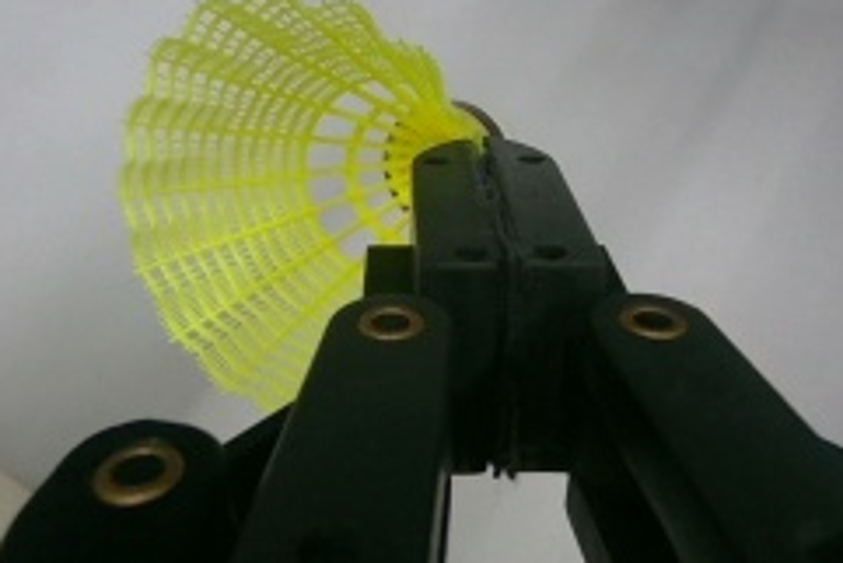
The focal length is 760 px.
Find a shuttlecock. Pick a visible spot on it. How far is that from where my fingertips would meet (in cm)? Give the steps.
Where the fingertips would meet: at (456, 202), depth ≈ 10.8 cm
Shuttlecock: at (292, 106), depth ≈ 17.4 cm
Ahead = object depth − fingertip depth = 17.4 − 10.8 = 6.6 cm
Right of the fingertips ≈ -3.5 cm
Down from the fingertips ≈ -2.5 cm
Total distance = √(ahead² + right² + down²) = √(6.6² + (-3.5)² + (-2.5)²) = 7.9 cm
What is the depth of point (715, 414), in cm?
6.5
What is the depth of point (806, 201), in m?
0.284
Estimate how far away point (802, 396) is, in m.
0.264
